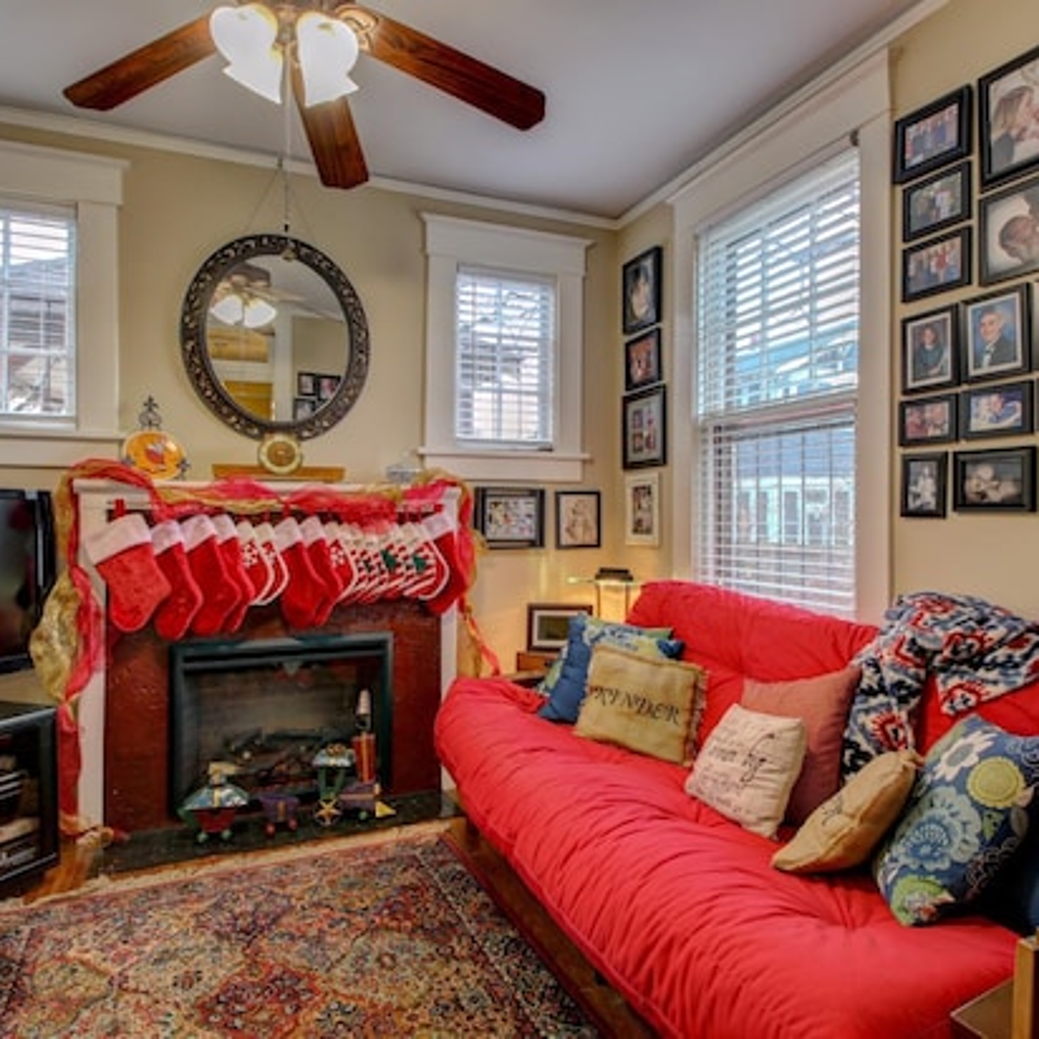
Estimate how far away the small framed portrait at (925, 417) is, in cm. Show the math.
Edge pixels: (898, 420), (957, 420)
Physical size ~ 17.6 cm
Size in pixels = 957 - 898 = 59 px
Focal length ~ 790 px
Depth = focal length * physical size / size in pixels = 790 * 17.6 / 59 = 235.7 cm
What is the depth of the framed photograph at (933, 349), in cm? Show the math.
Edge pixels: (930, 311), (930, 390)
Physical size ~ 23.4 cm
Size in pixels = 390 - 311 = 79 px
Depth = focal length * physical size / size in pixels = 790 * 23.4 / 79 = 234.0 cm
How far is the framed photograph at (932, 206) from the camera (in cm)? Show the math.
Edge pixels: (970, 160), (904, 241)
Physical size ~ 31.0 cm
Size in pixels = sqrt((970 - 904)**2 + (241 - 160)**2) = 104 px
Depth = focal length * physical size / size in pixels = 790 * 31.0 / 104 = 235.5 cm
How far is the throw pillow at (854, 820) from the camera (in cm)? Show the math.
Edge pixels: (914, 751), (792, 874)
Physical size ~ 35.1 cm
Size in pixels = sqrt((914 - 792)**2 + (874 - 751)**2) = 173 px
Depth = focal length * physical size / size in pixels = 790 * 35.1 / 173 = 160.3 cm
